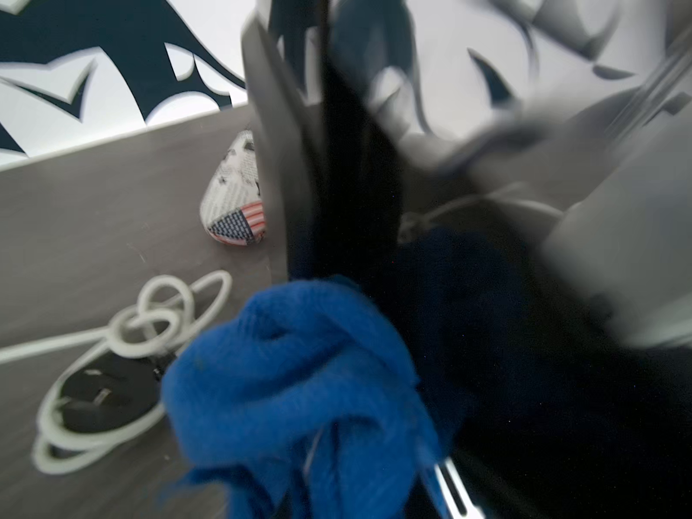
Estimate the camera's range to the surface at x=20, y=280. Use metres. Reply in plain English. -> Approximately 0.235 metres.
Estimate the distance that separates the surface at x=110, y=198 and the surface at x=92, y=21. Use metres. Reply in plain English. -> I'd say 0.182 metres.
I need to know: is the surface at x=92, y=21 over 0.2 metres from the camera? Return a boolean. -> True
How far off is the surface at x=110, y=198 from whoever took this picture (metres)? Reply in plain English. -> Somewhere near 0.293 metres.
